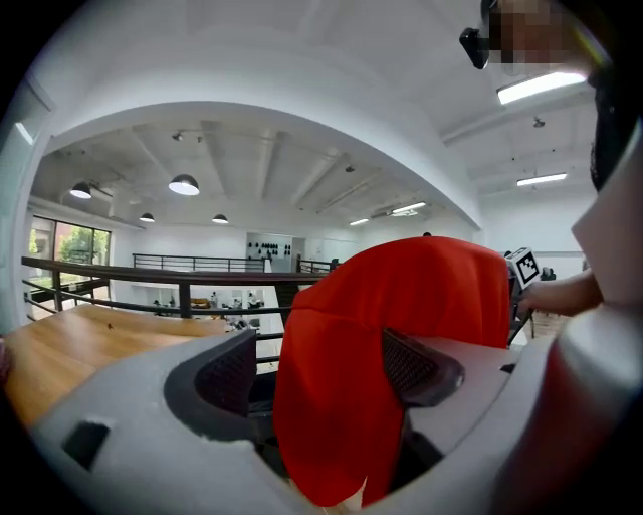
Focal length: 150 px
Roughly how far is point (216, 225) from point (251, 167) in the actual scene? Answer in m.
around 3.196 meters
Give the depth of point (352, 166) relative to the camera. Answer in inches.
around 112.8 inches
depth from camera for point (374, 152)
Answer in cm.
around 137.3 centimeters
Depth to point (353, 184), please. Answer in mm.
around 4857 millimeters
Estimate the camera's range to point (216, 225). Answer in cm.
around 567.1 centimeters
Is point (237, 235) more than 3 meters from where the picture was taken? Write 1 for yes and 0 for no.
1
